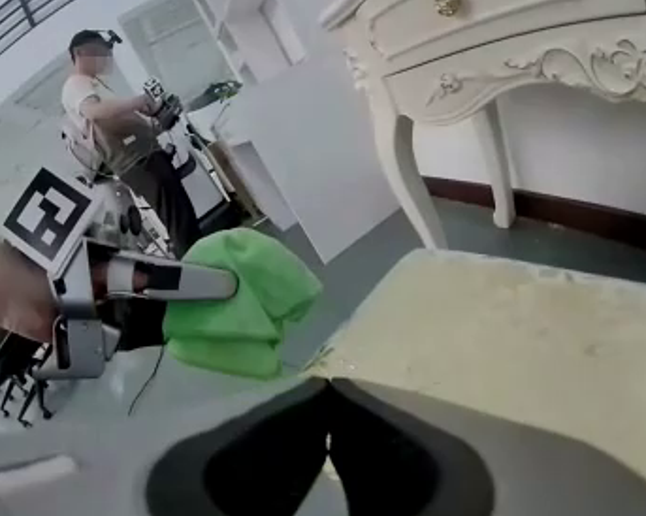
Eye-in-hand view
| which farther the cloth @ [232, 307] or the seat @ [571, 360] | cloth |
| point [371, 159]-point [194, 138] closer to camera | point [371, 159] |
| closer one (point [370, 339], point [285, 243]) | point [370, 339] |
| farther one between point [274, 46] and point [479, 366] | point [274, 46] |
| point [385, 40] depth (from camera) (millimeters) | 358 |
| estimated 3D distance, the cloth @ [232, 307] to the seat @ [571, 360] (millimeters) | 268 |
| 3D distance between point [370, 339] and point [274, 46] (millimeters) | 1822 |
